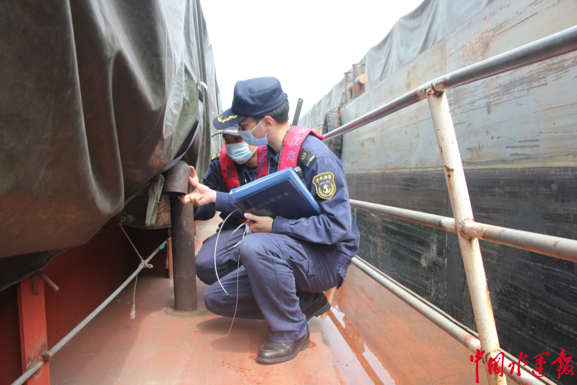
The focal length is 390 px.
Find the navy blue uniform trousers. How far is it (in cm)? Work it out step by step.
Location: (275, 282)
Endpoints: (207, 307), (334, 262)
Apparent size = √((334 − 207)² + (307 − 262)²) = 135 px
Real size ≈ 57.6 cm
Distance from the camera = focal length × real size ÷ apparent size = 390 × 57.6 ÷ 135 = 166.4 cm
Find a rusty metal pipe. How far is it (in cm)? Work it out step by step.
Location: (461, 219)
Endpoints: (432, 87), (498, 383)
Apparent size = √((498 − 432)² + (383 − 87)²) = 303 px
Real size ≈ 94.7 cm
Distance from the camera = focal length × real size ÷ apparent size = 390 × 94.7 ÷ 303 = 121.9 cm
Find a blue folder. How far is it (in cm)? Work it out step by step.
Location: (276, 197)
Endpoints: (230, 193), (315, 201)
Apparent size = √((315 − 230)² + (201 − 193)²) = 85 px
Real size ≈ 35.4 cm
Distance from the camera = focal length × real size ÷ apparent size = 390 × 35.4 ÷ 85 = 162.4 cm
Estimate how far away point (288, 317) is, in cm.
166.2
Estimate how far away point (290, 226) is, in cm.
165.6
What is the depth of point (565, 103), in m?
2.339
